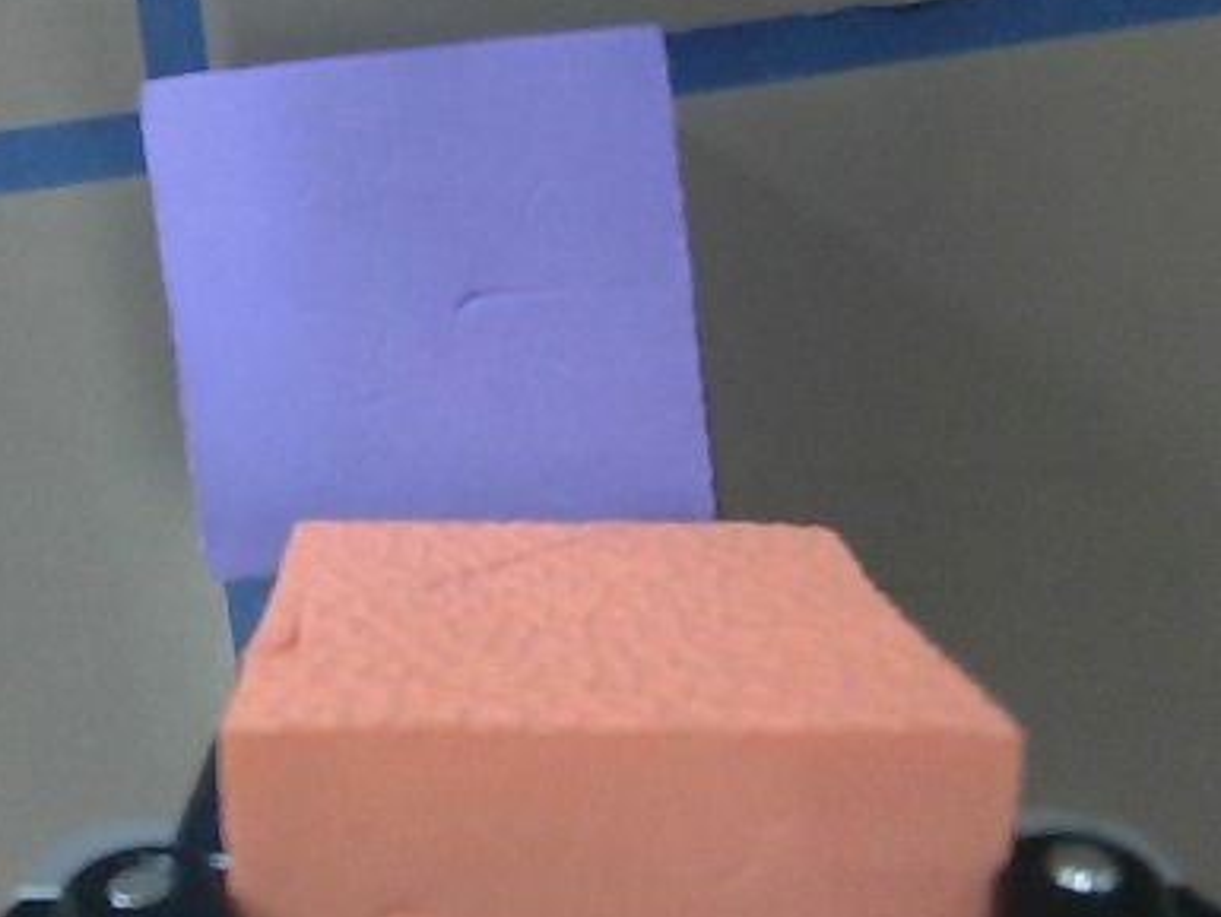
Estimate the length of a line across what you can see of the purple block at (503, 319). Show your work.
Real span ≈ 6.0 cm
Opposite edges: (177, 363), (692, 294)
Span in pixels = √((692 − 177)² + (363 − 294)²) = 520 px
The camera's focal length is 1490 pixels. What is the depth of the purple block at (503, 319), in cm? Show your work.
Depth = focal length × real span ÷ span in pixels = 1490 × 6.0 ÷ 520 = 17.2 cm
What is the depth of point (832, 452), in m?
0.23
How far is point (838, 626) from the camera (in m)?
0.13
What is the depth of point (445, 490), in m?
0.17
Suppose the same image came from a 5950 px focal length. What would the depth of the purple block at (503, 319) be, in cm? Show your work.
Depth = focal length × real span ÷ span in pixels = 5950 × 6.0 ÷ 520 = 68.7 cm
